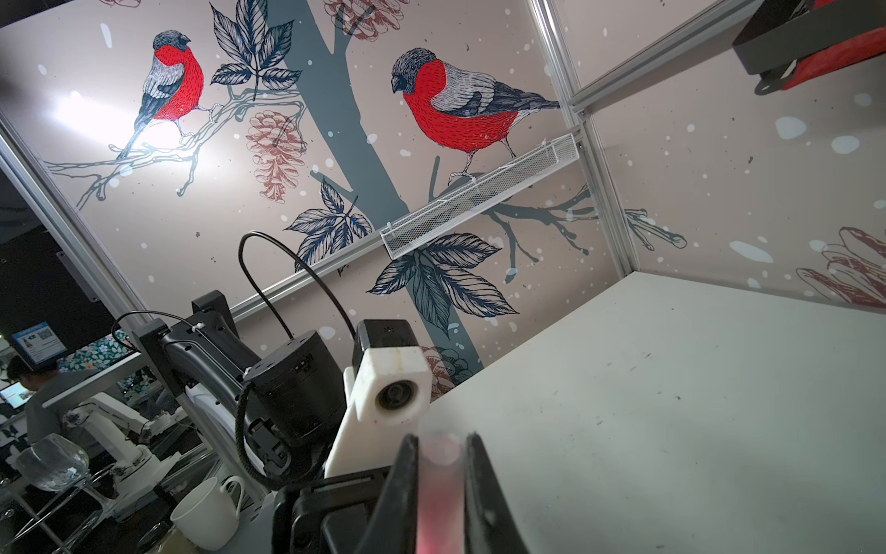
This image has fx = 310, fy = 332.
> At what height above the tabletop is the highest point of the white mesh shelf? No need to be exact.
350 mm
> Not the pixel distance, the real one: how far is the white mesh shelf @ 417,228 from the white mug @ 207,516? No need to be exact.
651 mm
